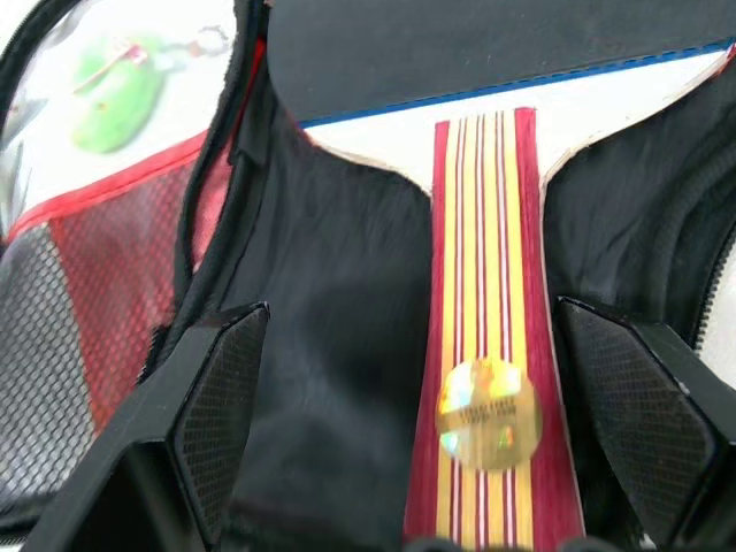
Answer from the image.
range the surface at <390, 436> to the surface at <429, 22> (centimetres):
12.0
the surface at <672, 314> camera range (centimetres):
9.9
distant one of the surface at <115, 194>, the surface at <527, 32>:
surface at <115, 194>
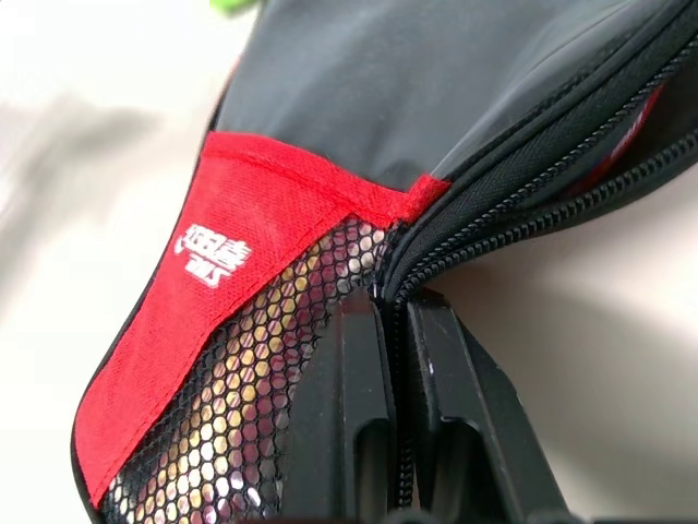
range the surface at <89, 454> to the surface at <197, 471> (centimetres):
5.9
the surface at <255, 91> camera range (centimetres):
15.6
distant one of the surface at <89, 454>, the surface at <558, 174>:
surface at <89, 454>
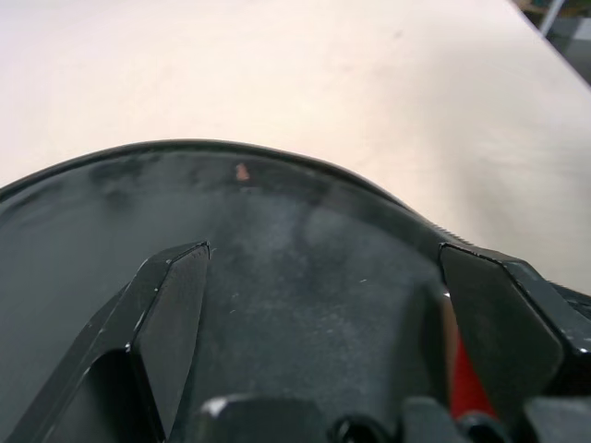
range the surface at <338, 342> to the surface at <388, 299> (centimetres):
2.2
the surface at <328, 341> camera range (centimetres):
10.5
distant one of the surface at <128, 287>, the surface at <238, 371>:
surface at <238, 371>
